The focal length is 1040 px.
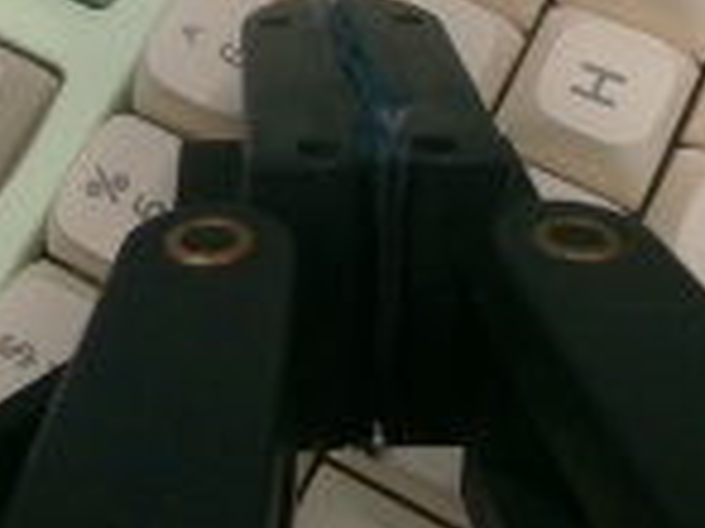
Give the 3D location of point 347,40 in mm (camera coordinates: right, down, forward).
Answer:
(-1, -21, 97)

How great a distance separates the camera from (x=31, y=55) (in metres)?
0.12

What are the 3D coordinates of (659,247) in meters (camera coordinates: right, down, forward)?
(0.022, -0.001, 0.078)

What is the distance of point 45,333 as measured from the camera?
0.10 m

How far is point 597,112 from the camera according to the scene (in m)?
0.11

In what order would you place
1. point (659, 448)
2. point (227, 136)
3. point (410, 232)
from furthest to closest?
1. point (227, 136)
2. point (410, 232)
3. point (659, 448)

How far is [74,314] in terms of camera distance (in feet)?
0.34

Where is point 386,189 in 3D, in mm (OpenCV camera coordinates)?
(3, -6, 83)

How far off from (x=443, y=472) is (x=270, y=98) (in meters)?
0.04

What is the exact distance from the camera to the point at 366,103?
0.09 meters

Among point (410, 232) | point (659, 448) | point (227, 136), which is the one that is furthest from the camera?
point (227, 136)

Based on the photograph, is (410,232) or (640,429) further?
(410,232)

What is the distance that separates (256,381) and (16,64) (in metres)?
0.06

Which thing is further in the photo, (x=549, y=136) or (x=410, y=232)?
(x=549, y=136)

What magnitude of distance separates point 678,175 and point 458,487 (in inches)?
1.56

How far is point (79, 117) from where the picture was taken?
0.12m

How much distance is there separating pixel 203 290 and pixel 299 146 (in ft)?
0.06

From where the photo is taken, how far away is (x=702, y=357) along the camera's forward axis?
68 millimetres

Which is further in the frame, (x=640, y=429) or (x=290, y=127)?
(x=290, y=127)

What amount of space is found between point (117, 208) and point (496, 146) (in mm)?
42

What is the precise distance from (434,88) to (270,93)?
1.4 cm

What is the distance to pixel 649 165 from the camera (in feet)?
0.36

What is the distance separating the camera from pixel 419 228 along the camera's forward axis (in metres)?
0.08
